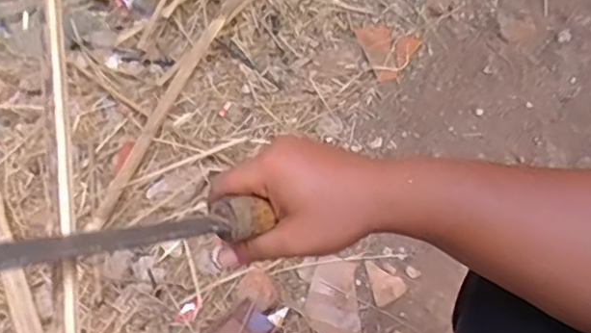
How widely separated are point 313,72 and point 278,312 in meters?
0.520

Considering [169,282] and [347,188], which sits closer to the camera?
[347,188]

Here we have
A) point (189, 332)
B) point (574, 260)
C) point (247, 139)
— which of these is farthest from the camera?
point (247, 139)

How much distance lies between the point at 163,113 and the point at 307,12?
0.380m

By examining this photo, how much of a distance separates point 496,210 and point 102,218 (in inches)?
31.01

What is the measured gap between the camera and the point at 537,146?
39.55 inches

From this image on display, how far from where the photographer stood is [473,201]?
1.246 ft

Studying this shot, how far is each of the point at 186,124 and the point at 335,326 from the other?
481 mm

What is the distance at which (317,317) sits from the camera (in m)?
0.880

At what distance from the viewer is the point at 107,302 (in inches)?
36.67

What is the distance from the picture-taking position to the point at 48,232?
40.43 inches

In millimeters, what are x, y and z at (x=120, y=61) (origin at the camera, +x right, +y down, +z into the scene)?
(-353, -215, 1247)

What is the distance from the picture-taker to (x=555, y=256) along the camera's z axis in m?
0.369

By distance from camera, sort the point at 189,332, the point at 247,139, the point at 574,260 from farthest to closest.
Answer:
1. the point at 247,139
2. the point at 189,332
3. the point at 574,260

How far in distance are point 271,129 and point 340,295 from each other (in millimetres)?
360

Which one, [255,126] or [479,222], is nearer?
[479,222]

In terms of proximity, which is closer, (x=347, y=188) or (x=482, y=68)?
(x=347, y=188)

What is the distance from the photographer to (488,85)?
1114 mm

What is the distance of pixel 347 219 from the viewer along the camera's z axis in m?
0.386

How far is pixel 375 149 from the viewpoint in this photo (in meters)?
1.074

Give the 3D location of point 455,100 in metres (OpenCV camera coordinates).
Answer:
(0.313, -0.129, 1.107)

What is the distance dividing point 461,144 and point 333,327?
421mm

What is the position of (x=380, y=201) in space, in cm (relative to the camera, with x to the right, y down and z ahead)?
(5.7, 2.4, 38.1)
